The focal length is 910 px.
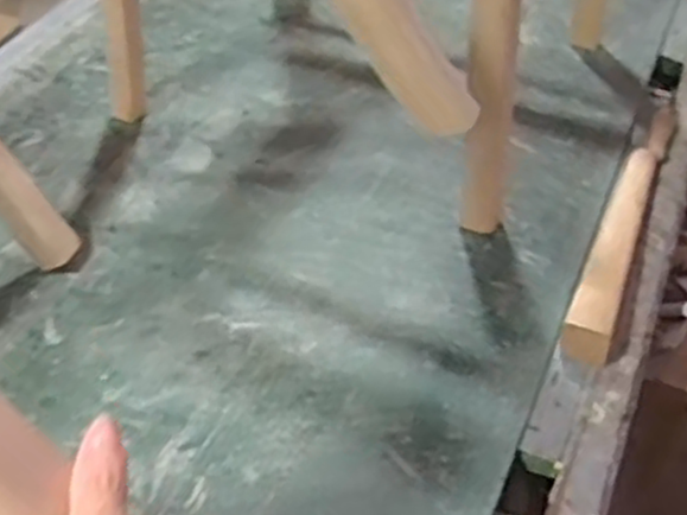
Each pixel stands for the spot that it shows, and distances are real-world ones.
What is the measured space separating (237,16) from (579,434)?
0.856 meters

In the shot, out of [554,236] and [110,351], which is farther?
[554,236]

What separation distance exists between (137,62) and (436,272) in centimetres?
46.8

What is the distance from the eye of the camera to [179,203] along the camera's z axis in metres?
1.051

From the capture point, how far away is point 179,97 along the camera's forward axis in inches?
47.87

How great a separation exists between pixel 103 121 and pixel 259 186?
0.253 m

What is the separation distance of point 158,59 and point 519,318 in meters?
0.681

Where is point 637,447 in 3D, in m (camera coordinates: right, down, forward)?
(0.538, 0.348, 1.681)

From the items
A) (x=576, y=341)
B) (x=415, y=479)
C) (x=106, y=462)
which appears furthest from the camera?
(x=576, y=341)

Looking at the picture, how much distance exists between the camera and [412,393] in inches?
33.24

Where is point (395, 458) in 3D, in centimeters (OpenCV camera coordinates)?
(4.5, 17.4, 79.2)

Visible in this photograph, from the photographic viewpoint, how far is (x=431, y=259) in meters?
0.986

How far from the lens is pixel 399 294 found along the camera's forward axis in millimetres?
950

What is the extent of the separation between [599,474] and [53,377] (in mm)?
503

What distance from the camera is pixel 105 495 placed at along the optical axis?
333 mm

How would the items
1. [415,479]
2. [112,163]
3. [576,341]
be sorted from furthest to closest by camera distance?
[112,163] > [576,341] > [415,479]

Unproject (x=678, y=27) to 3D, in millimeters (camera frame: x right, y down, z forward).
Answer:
(496, -340, 1364)

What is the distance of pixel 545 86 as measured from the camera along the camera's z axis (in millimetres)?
1225

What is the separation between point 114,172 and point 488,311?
0.482 metres

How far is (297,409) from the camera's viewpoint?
82.7cm

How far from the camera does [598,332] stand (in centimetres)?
84.9

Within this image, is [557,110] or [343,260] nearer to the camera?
[343,260]
